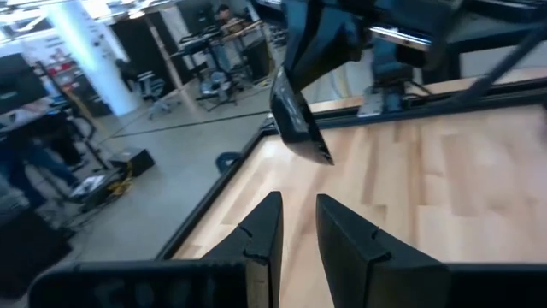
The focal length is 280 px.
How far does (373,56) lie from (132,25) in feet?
17.06

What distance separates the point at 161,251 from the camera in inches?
19.89

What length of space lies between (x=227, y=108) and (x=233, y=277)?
4.29 meters

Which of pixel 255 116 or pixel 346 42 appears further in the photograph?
pixel 255 116

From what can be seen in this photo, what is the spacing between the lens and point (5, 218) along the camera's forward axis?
1.99 metres

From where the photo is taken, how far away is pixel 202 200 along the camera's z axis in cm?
61.2

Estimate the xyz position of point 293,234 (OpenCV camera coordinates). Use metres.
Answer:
(0.029, 0.129, 0.456)

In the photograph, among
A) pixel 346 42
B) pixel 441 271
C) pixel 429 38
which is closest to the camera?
pixel 441 271

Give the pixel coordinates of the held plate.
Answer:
(298,120)

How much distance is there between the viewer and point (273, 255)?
6.9 cm

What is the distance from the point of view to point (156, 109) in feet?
17.58

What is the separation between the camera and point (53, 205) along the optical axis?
2.94 metres

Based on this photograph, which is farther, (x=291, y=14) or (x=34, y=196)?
(x=34, y=196)

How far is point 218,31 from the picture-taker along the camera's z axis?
13.250ft

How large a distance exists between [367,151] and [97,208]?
308.5 cm

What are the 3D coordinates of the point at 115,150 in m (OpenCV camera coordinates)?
(-2.263, -0.090, 3.885)

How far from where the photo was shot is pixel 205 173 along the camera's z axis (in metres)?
2.71

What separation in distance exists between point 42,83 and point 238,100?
7.948 ft
